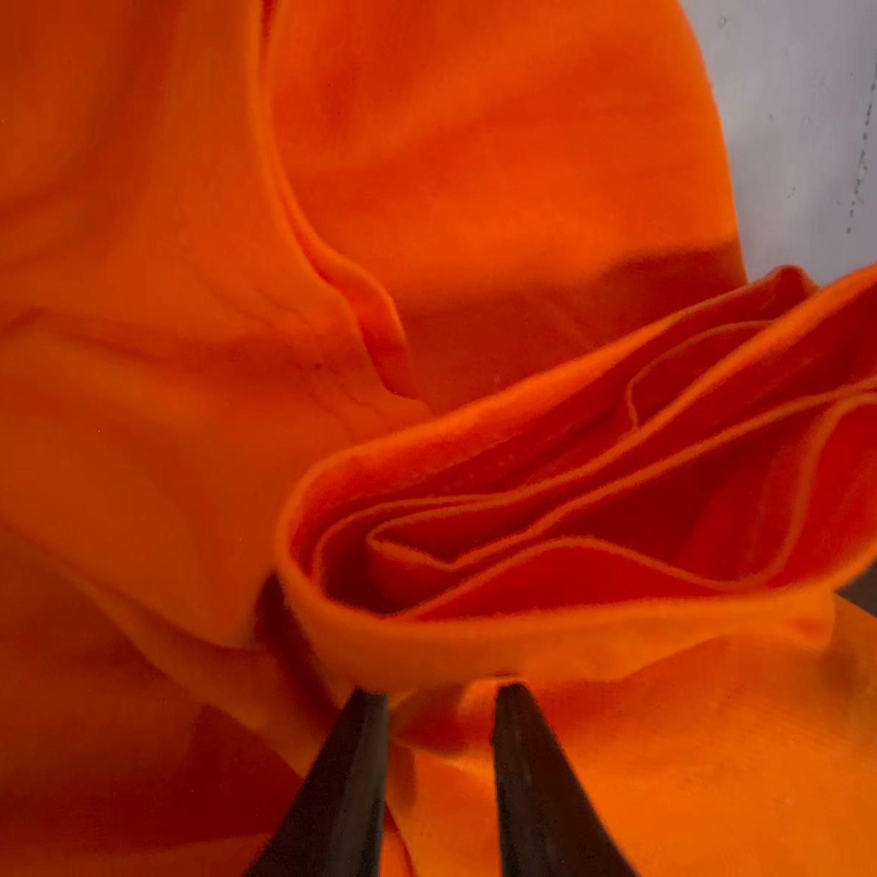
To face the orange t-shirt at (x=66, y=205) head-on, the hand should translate 7 cm to the left and 8 cm up.
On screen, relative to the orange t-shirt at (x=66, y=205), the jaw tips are lower.
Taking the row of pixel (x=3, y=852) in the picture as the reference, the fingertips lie above it.
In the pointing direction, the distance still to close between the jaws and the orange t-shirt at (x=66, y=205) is 3 cm.
